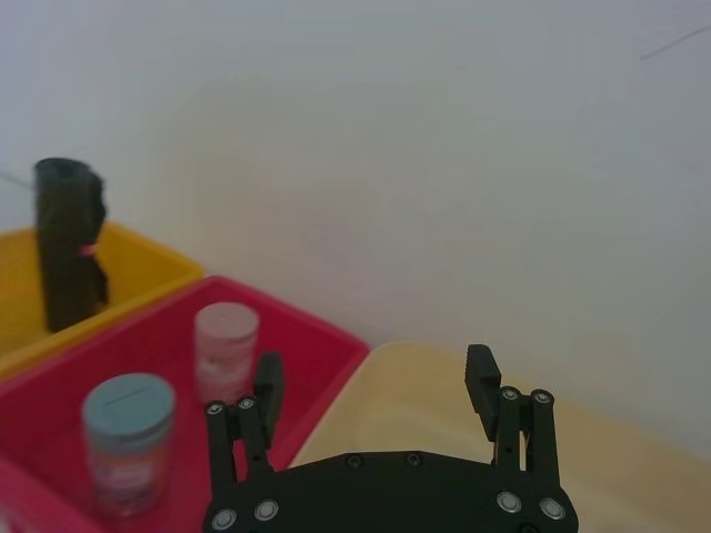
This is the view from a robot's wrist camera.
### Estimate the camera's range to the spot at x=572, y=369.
42.7 centimeters

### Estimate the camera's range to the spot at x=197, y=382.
36.5 centimeters

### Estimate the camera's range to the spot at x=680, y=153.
33.3 centimeters

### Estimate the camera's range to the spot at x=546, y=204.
38.4 centimeters

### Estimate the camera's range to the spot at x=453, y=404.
40.7 centimeters

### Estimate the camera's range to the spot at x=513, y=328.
43.6 centimeters

